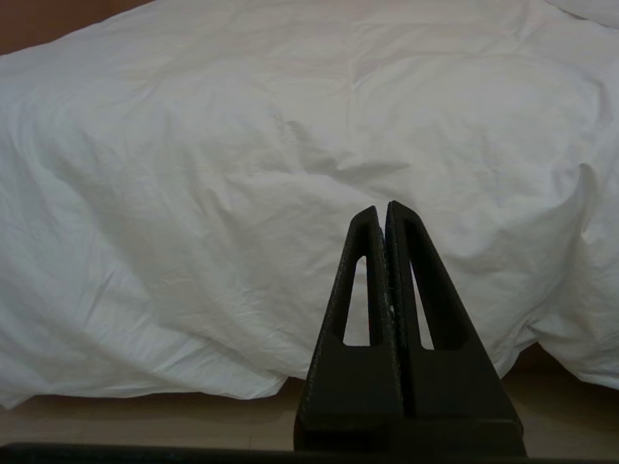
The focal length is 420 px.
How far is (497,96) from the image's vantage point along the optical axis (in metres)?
0.52

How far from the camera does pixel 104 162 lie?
562 millimetres

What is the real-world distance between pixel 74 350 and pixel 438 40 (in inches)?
30.10

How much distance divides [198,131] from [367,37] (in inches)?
16.23

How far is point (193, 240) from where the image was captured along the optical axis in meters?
0.55

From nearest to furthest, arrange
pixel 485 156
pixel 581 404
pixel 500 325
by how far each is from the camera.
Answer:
1. pixel 485 156
2. pixel 500 325
3. pixel 581 404

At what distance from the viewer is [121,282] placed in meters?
0.60

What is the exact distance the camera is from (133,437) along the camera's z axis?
0.83 metres

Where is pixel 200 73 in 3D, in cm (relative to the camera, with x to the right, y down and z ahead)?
(-15.5, -22.7, 62.4)

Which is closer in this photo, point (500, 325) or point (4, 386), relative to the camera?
point (500, 325)

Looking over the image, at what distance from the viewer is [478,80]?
54.6cm

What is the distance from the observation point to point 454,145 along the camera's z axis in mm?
504

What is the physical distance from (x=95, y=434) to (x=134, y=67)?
2.238 ft

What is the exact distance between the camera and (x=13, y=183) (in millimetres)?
591

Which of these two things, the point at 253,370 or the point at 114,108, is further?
the point at 253,370

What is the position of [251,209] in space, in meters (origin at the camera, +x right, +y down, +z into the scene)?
(-0.071, -0.028, 0.536)

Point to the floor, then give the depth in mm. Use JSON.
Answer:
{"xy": [126, 419], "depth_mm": 869}

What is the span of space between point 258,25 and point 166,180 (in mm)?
560
